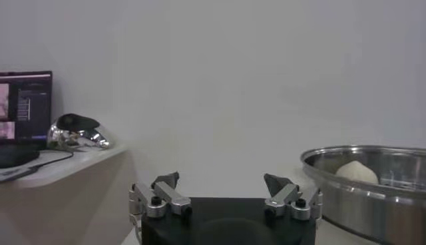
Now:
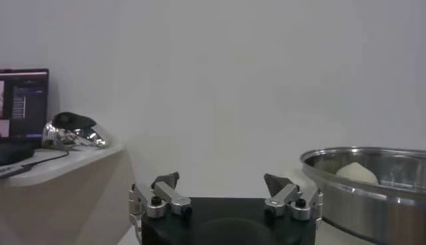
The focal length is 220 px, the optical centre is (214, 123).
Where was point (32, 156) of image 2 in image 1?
[38, 157]
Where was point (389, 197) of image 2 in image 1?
[387, 196]
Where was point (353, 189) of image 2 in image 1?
[352, 188]
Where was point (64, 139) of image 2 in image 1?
[68, 140]
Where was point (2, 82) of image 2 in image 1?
[6, 85]
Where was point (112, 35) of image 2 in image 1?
[113, 37]
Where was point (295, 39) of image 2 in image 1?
[295, 39]
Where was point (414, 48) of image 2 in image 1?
[414, 46]
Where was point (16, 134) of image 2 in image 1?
[22, 136]
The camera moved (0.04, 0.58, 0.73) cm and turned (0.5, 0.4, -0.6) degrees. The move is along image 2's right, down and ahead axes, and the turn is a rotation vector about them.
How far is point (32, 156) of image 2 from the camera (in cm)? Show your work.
In image 1: (38, 157)
Lens distortion: small
Corrected for the turn = (38, 157) rotated by (-0.5, -0.4, 0.6) degrees = (35, 157)
Disparity in x = 35 − 32 = 3 px, too small to triangulate
Estimated depth ≈ 58.2 cm
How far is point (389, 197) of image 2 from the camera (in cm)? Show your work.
In image 1: (387, 196)
Lens distortion: small
Corrected for the turn = (387, 196) rotated by (-0.5, -0.4, 0.6) degrees = (384, 200)
Disparity in x = 384 − 389 = -5 px, too small to triangulate
Estimated depth ≈ 25.7 cm
